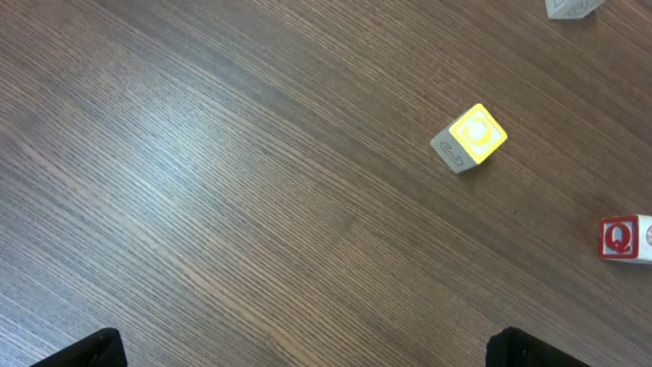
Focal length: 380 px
**Question:** Along the approach axis, how far is the pale wooden cube located at (640, 237) ahead of the jaws? Answer in a sentence.
**Answer:** Moving straight along its axis, the tool tip reaches the level of the pale wooden cube located at (640, 237) after 14.6 cm.

**Question:** Would the gripper have to move left or right to meet the pale wooden cube located at (640, 237)? Answer in a sentence.
**Answer:** The side of the gripper that the pale wooden cube located at (640, 237) is on is the right.

